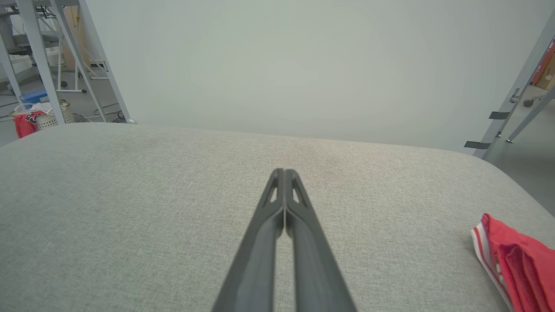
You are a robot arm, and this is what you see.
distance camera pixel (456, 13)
43.5 cm
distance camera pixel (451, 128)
57.2 cm
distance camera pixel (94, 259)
22.0 cm
